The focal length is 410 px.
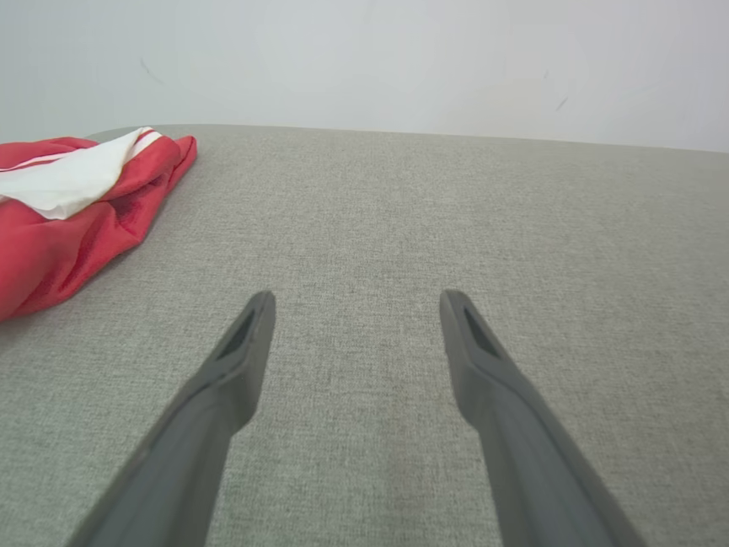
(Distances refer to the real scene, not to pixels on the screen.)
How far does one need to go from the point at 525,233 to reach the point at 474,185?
0.237 ft

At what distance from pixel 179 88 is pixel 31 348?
52.2 cm

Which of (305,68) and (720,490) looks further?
(305,68)

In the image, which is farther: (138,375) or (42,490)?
(138,375)

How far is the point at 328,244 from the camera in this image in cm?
25.2

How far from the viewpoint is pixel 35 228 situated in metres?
0.187

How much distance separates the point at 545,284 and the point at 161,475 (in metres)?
0.218

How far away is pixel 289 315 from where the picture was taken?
0.208 m

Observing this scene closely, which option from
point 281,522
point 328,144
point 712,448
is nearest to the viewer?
point 281,522

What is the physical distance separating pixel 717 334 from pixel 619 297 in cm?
5.0

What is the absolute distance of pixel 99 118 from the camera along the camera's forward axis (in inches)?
24.36

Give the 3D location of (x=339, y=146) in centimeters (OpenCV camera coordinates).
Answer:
(-2.4, -11.9, 38.3)

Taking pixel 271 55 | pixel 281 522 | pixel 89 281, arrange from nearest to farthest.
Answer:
1. pixel 281 522
2. pixel 89 281
3. pixel 271 55

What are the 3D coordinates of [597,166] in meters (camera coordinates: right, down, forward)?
(0.208, -0.095, 0.366)

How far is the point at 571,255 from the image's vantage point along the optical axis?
0.250 m

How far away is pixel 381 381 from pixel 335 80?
1.700 feet

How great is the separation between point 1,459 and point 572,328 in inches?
10.41

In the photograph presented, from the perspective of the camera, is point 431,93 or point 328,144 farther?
point 431,93

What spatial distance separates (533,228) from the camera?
0.885ft

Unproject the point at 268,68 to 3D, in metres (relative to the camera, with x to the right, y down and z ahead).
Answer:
(-0.136, -0.290, 0.578)

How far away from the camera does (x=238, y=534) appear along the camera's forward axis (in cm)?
13.9

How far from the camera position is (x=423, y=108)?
1.979ft

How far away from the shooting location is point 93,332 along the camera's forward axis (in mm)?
197
